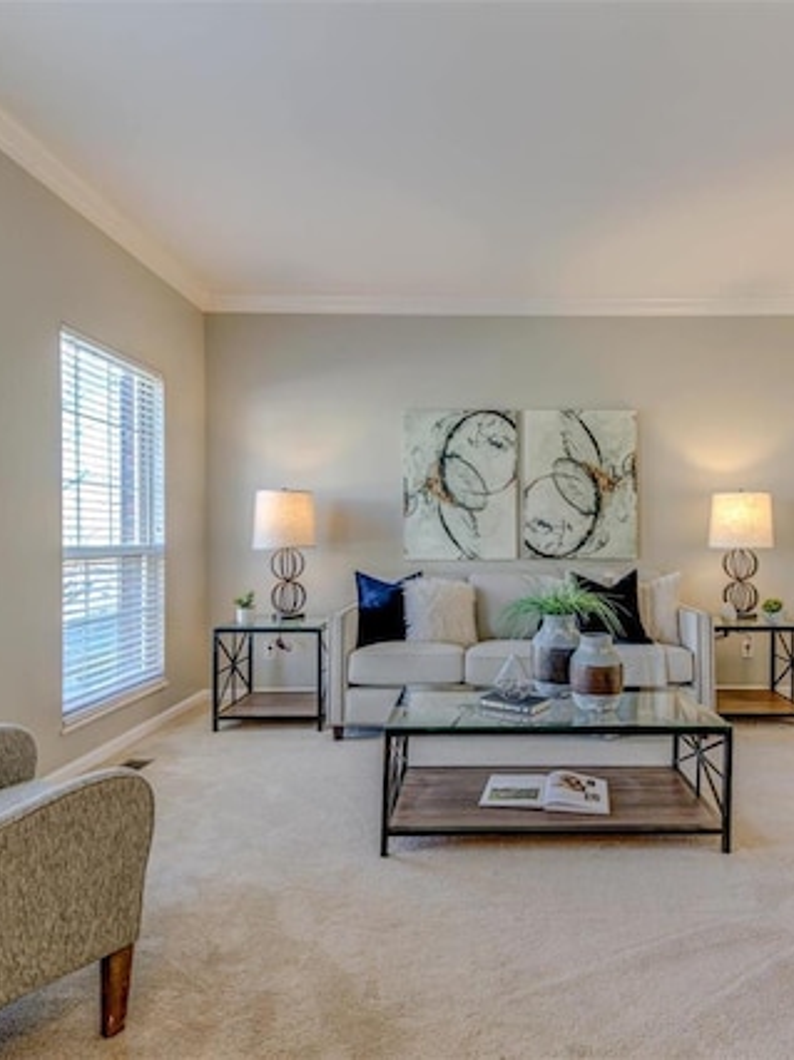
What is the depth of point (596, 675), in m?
2.627
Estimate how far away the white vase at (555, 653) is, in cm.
280.9
